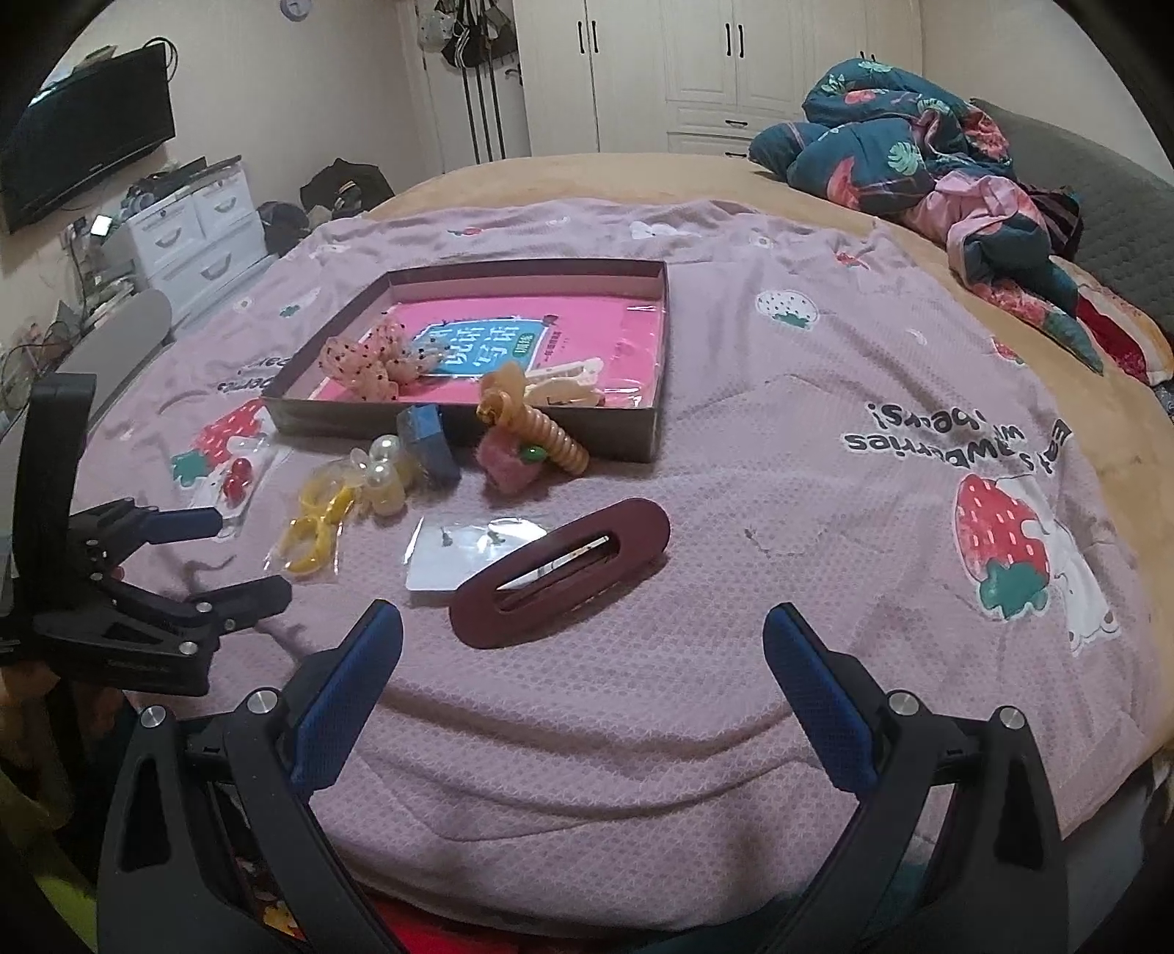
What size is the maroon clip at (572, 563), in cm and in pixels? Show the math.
Actual size ≈ 11.0 cm
Edge pixels: (458, 637), (660, 507)
Size in the image = √((660 - 458)² + (637 - 507)²) = 240 px
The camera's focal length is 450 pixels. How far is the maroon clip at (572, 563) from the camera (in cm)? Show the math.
Depth = focal length · actual size / size in the image = 450 · 11.0 / 240 = 20.6 cm
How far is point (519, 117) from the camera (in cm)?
233.0
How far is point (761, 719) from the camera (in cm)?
14.7
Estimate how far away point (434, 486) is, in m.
0.259
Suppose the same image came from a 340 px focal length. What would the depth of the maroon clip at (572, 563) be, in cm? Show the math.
Depth = focal length · actual size / size in the image = 340 · 11.0 / 240 = 15.6 cm
